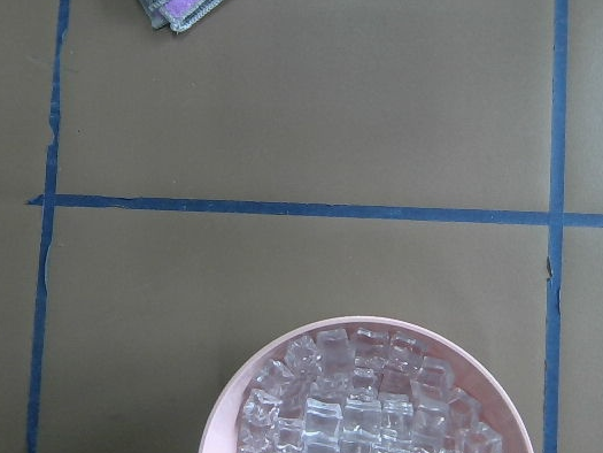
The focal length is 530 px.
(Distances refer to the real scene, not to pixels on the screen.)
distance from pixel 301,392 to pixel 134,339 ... 15.0 cm
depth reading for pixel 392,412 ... 36.0 cm
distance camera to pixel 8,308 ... 43.8 cm
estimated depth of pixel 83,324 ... 43.3 cm
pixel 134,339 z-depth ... 42.9 cm
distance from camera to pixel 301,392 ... 36.6 cm
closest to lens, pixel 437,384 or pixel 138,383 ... pixel 437,384
